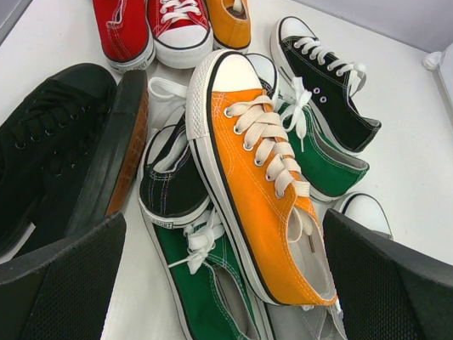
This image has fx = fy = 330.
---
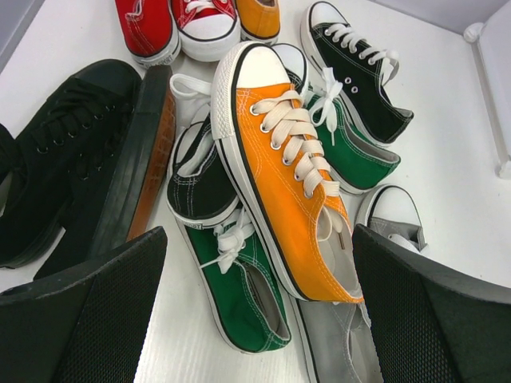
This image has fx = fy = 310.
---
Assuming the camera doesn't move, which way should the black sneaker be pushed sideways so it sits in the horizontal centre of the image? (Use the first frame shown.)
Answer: Left
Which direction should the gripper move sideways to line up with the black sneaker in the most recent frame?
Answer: Left
